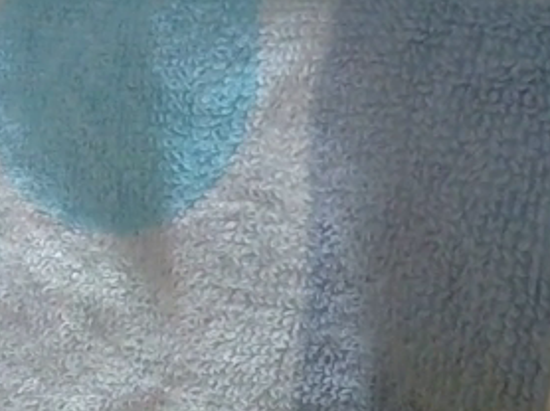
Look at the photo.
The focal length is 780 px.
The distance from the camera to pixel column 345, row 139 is 106 millimeters.
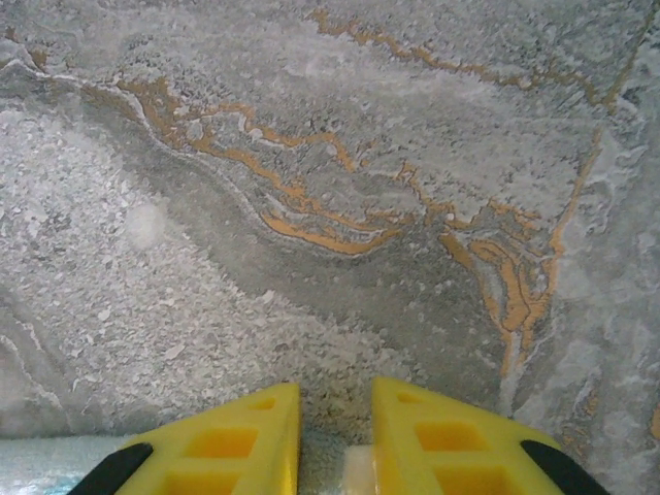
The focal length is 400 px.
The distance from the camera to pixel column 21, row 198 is 115 millimeters.
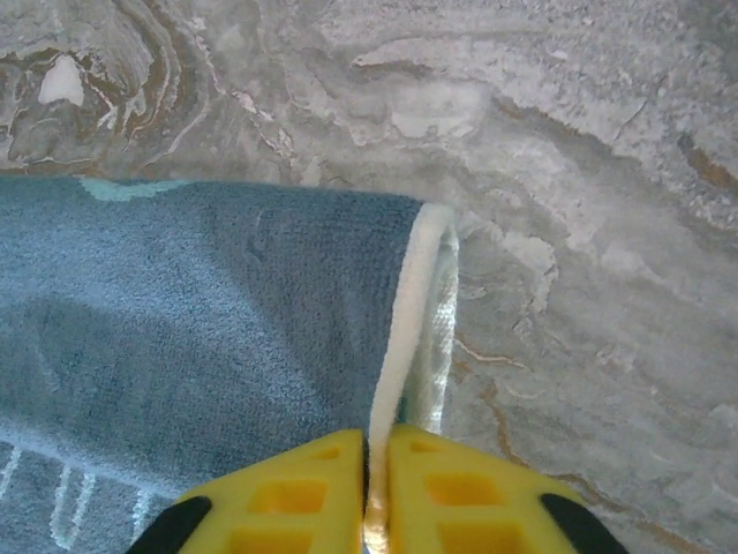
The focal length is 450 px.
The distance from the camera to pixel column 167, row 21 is 143 millimeters.
